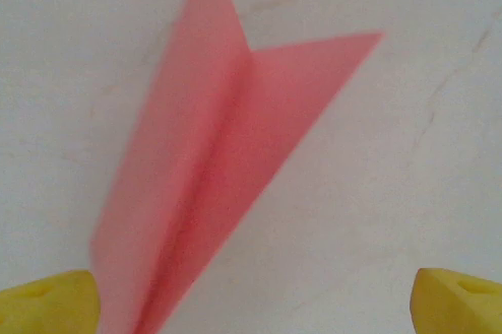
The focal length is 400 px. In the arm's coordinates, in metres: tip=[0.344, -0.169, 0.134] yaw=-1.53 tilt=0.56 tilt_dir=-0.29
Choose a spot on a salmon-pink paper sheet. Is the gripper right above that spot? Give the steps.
Salmon-pink paper sheet: at (230, 109)
Spot straight below the gripper: (209, 226)
Gap right in the image ≈ 0.012 m
Gap up in the image ≈ 0.062 m
Image right, in the arm's axes = (cos(yaw), sin(yaw)) = (cos(-1.53), sin(-1.53)) = (0.041, -0.999)
Image up, in the arm's axes = (-sin(yaw), cos(yaw)) = (0.999, 0.041)
Move = gap right · image right + gap up · image up = 0.012 · (0.041, -0.999) + 0.062 · (0.999, 0.041) = (0.062, -0.009) m
Target = tip + move = (0.344, -0.169) + (0.062, -0.009) = (0.406, -0.178) m
Length of the move = √(0.062² + (-0.009)²) = 0.063 m
Lined up (within 0.02 m)? 0.063 ≥ 0.02, so no
